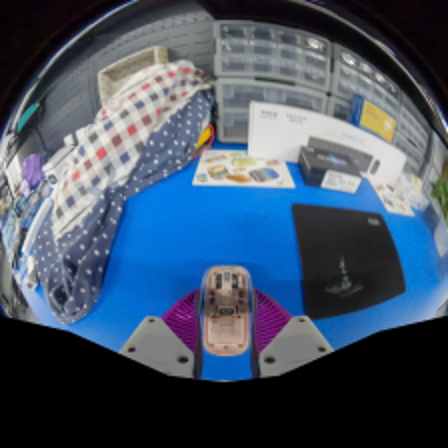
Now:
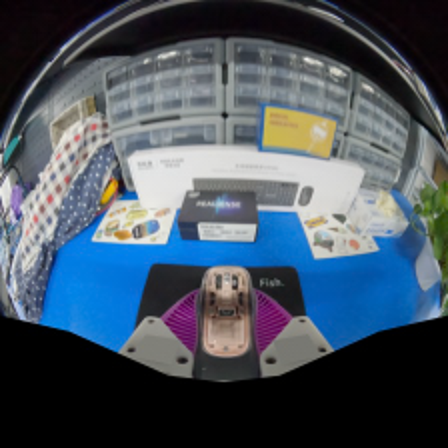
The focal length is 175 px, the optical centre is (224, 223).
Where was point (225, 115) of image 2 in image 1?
[329, 94]
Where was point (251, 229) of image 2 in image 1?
[356, 181]
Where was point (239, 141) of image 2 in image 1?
[336, 115]
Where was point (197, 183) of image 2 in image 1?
[310, 140]
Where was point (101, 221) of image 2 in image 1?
[196, 166]
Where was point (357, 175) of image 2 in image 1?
[402, 158]
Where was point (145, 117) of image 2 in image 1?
[261, 74]
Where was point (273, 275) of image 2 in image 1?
[373, 216]
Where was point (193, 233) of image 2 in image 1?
[318, 179]
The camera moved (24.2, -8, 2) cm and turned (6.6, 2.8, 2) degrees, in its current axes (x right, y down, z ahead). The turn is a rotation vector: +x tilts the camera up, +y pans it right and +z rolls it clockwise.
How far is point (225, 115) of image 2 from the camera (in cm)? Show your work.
Same point in image 1: (329, 94)
Lens distortion: too large to triangulate
Depth ≈ 31.9 cm
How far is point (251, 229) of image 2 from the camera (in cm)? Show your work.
Same point in image 1: (356, 181)
Lens distortion: too large to triangulate
Depth ≈ 31.2 cm
